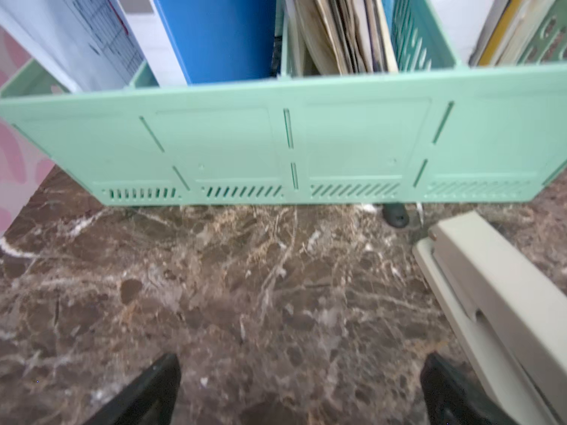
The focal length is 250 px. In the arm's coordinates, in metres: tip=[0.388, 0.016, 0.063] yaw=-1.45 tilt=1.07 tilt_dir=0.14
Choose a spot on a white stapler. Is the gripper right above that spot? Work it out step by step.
White stapler: at (522, 302)
Going straight down, the gripper lands at: (303, 378)
Gap right in the image ≈ 0.093 m
Gap up in the image ≈ 0.021 m
Image right, in the arm's axes = (cos(yaw), sin(yaw)) = (cos(-1.45), sin(-1.45)) = (0.121, -0.993)
Image up, in the arm's axes = (-sin(yaw), cos(yaw)) = (0.993, 0.121)
Move = gap right × image right + gap up × image up = 0.093 × (0.121, -0.993) + 0.021 × (0.993, 0.121) = (0.032, -0.090) m
New position = tip + move = (0.388, 0.016) + (0.032, -0.090) = (0.420, -0.074) m
Length of the move = √(0.032² + (-0.090)²) = 0.096 m
Lined up (within 0.02 m)? 0.096 ≥ 0.02, so no
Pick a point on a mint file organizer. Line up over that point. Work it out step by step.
Mint file organizer: at (335, 147)
Going straight down, the gripper lands at: (303, 378)
Gap right in the image ≈ 0.023 m
Gap up in the image ≈ 0.104 m
Image right, in the arm's axes = (cos(yaw), sin(yaw)) = (cos(-1.45), sin(-1.45)) = (0.121, -0.993)
Image up, in the arm's axes = (-sin(yaw), cos(yaw)) = (0.993, 0.121)
Move = gap right × image right + gap up × image up = 0.023 × (0.121, -0.993) + 0.104 × (0.993, 0.121) = (0.106, -0.010) m
New position = tip + move = (0.388, 0.016) + (0.106, -0.010) = (0.494, 0.006) m
Length of the move = √(0.106² + (-0.010)²) = 0.106 m
Lined up to begin with (within 0.02 m)? 0.106 ≥ 0.02, so no
